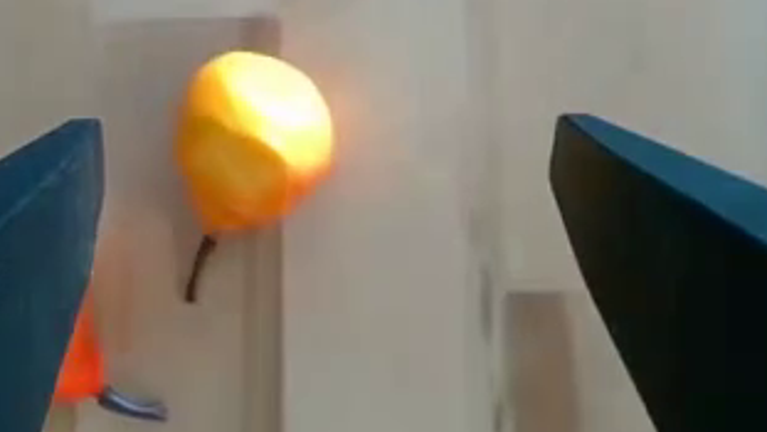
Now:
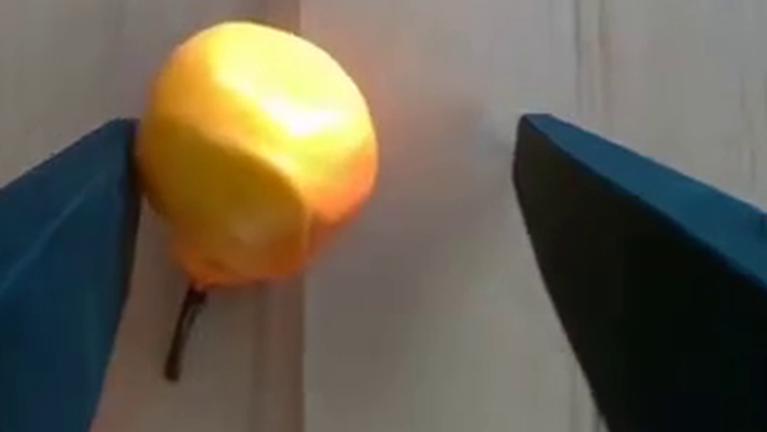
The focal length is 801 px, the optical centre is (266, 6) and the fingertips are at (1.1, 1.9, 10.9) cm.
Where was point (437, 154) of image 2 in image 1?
[377, 138]
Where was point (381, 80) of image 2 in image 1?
[337, 88]
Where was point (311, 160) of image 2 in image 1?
[290, 143]
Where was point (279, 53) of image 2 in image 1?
[270, 72]
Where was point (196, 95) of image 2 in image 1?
[214, 100]
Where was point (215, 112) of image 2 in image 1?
[227, 111]
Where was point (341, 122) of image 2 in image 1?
[311, 117]
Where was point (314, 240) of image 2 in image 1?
[292, 198]
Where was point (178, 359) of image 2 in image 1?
[195, 286]
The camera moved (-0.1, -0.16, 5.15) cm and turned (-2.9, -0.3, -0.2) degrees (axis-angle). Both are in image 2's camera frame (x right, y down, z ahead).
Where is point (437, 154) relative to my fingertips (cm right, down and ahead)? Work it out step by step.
Same point in image 1: (377, 138)
Lens distortion: small
With the camera's turn undone = (377, 138) rotated by (2.9, 0.3, 0.2) degrees = (380, 97)
Shift in x = 380 - 437 = -57 px
Pixels from centre = 380 - 266 = 114 px
Depth = (focal length * move right - pixels from centre * move ahead) / shift = (801 * (-0.1) - 114 * 5.15) / (-57) = (-80.1 - 587.1) / (-57) = -667.2 / (-57) = 11.7 cm
Right of the camera = (x - centre x) * depth / focal length = (437 - 266) * 11.7 / 801 = 2.5 cm
Down from the camera = (y - centre y) * depth / focal length = (154 - 6) * 11.7 / 801 = 2.2 cm
From the fingertips = (right, down, depth) - fingertips = (2.5, 2.2, 11.7) - (1.1, 1.9, 10.9) = (1.4, 0.3, 0.8) cm
Between the fingers? maybe
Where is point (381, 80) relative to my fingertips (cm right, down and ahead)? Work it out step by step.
Same point in image 1: (337, 88)
Lens distortion: small
With the camera's turn undone = (337, 88) rotated by (2.9, 0.3, 0.2) degrees = (341, 47)
Shift in x = 341 - 381 = -40 px
Pixels from centre = 341 - 266 = 75 px
Depth = (focal length * move right - pixels from centre * move ahead) / shift = (801 * (-0.1) - 75 * 5.15) / (-40) = (-80.1 - 386.25) / (-40) = -466.35 / (-40) = 11.7 cm
Right of the camera = (x - centre x) * depth / focal length = (381 - 266) * 11.7 / 801 = 1.7 cm
Down from the camera = (y - centre y) * depth / focal length = (80 - 6) * 11.7 / 801 = 1.1 cm
From the fingertips = (right, down, depth) - fingertips = (1.7, 1.1, 11.7) - (1.1, 1.9, 10.9) = (0.6, -0.8, 0.8) cm
Between the fingers? maybe
